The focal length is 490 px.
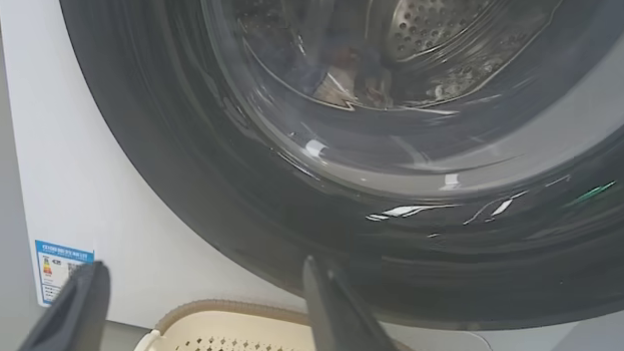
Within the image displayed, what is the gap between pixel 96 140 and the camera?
1.313 ft

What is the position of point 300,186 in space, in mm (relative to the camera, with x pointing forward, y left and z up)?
(404, 10, -9)

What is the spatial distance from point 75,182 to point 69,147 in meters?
0.039

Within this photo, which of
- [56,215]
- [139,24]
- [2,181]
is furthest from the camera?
[2,181]

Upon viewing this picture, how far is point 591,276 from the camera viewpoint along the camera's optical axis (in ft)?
1.343

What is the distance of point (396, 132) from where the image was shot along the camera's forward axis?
0.438 meters

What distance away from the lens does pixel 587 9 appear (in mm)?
384

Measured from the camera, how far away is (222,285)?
0.508 meters

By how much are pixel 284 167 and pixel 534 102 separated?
0.202m

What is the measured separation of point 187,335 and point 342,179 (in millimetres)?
223

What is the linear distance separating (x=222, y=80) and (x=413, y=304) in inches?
9.49

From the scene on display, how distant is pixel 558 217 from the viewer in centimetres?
40.6

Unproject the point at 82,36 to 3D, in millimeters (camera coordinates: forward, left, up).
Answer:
(317, 158, 97)

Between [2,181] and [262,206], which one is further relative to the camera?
[2,181]

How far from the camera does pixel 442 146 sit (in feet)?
1.434

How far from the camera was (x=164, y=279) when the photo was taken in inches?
19.83

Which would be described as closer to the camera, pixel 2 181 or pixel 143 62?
pixel 143 62

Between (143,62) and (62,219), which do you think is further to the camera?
(62,219)

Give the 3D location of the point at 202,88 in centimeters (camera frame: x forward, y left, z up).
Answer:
(36.4, 8.3, 6.6)

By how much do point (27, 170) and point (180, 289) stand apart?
0.663ft

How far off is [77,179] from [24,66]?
0.375 ft

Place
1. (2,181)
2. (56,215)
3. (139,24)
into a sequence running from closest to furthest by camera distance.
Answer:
(139,24) → (56,215) → (2,181)

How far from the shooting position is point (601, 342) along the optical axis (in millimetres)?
785
